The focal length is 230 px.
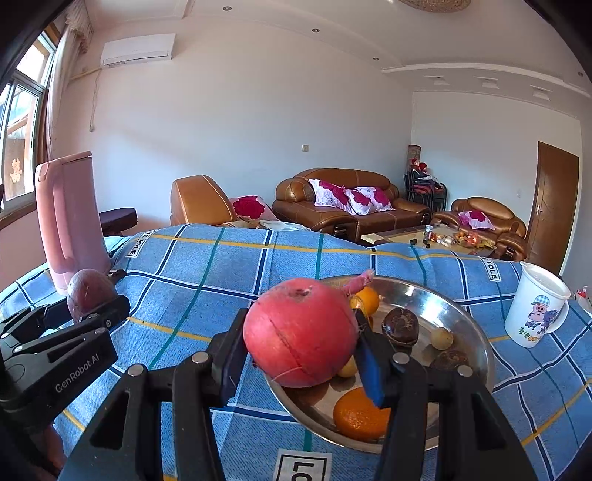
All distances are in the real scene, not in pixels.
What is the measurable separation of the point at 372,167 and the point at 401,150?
972mm

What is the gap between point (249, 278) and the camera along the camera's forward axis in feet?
1.012

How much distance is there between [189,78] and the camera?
1637 mm

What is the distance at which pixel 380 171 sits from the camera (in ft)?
11.551

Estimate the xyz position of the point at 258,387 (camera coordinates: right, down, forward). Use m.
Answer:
(-0.035, 0.114, 0.170)

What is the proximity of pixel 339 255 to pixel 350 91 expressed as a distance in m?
3.492

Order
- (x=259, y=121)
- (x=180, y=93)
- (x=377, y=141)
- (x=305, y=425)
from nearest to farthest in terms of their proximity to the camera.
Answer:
(x=305, y=425) → (x=180, y=93) → (x=259, y=121) → (x=377, y=141)

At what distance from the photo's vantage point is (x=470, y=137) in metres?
2.727

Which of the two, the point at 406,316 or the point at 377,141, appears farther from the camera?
the point at 377,141

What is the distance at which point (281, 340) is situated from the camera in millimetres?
80

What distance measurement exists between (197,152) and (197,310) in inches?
90.45

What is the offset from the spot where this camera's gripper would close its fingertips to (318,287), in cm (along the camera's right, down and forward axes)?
(0.7, -2.2, -3.3)

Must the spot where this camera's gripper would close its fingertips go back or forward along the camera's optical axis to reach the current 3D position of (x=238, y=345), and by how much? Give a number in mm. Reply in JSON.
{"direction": "back", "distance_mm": 41}

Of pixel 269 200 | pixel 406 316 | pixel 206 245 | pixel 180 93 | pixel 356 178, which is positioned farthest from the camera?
pixel 356 178

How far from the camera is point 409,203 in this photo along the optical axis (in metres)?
3.168

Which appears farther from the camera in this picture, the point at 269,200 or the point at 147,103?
the point at 269,200

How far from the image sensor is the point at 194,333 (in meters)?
0.227

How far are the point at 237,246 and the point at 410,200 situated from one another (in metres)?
3.963

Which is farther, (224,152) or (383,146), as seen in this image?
(383,146)

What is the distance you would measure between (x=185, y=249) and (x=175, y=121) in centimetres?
225.0

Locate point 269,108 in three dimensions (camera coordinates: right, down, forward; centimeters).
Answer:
(-34.1, -171.1, 225.1)

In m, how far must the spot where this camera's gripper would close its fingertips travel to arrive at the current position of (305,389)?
0.091

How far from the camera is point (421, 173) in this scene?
3376 mm

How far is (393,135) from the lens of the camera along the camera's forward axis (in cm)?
344.3

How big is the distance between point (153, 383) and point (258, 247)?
27.5cm

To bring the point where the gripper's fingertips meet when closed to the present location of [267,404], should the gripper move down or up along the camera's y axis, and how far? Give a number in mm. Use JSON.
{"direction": "down", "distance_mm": 85}

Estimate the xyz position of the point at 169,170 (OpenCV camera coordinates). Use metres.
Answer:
(-1.321, -0.861, 1.946)
